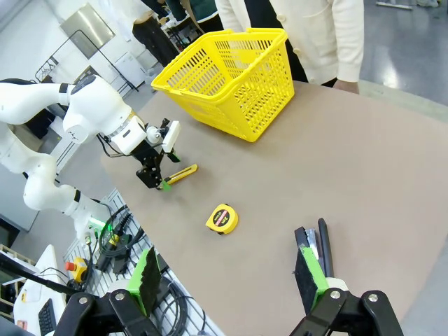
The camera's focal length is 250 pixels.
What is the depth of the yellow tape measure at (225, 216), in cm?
50.0
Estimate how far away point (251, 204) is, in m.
0.532
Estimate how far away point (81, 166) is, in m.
3.595
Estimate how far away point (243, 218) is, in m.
0.520
